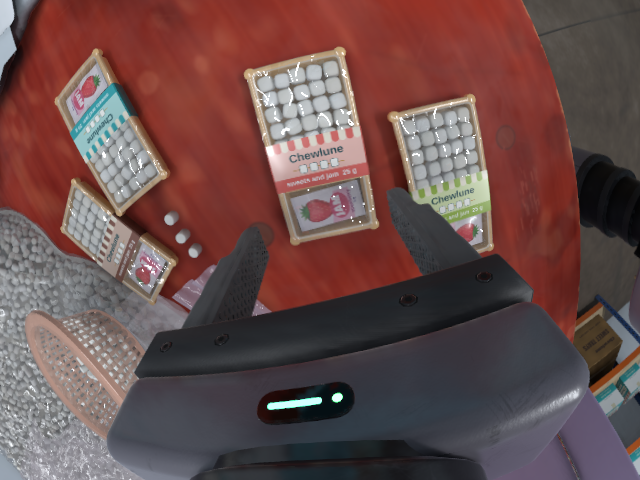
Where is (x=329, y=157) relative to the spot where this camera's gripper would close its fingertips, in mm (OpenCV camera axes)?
(3, -48, 12)

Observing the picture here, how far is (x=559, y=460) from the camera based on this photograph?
0.894 feet

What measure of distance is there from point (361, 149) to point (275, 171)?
63 millimetres

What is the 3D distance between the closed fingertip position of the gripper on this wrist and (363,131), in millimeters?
79

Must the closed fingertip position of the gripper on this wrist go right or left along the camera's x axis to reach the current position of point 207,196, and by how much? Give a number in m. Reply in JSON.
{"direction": "left", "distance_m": 0.097}

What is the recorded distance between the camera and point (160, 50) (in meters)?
0.170

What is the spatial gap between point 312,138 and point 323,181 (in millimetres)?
32

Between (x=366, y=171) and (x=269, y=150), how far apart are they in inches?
2.78

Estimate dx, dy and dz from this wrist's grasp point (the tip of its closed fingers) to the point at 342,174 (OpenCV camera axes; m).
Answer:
(0.013, -0.037, 0.017)

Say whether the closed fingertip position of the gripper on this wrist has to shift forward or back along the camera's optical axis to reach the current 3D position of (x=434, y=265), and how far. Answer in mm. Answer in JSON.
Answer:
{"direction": "back", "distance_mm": 86}

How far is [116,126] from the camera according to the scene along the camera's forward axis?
18.1 centimetres

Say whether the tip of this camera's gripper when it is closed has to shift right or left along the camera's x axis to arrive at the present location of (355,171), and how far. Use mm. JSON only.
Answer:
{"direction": "right", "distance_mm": 22}

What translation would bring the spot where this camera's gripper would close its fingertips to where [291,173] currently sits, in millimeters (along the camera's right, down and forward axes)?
(-24, -38, 17)

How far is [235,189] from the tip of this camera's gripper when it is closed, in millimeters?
87

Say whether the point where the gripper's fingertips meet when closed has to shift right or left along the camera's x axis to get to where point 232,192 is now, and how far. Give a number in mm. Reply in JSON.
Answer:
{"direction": "left", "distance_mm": 74}

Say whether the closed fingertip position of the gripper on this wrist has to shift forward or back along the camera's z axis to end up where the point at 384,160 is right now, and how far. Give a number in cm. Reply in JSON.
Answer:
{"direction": "forward", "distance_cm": 2.8}

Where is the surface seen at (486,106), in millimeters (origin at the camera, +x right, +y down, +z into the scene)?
(135, -109, 191)

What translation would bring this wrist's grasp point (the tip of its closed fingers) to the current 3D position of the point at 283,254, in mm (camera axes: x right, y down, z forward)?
(-35, 23, 64)

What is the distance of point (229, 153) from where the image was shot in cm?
21.1

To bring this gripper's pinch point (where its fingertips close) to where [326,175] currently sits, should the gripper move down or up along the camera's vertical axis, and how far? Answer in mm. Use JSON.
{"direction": "up", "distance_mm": 36}
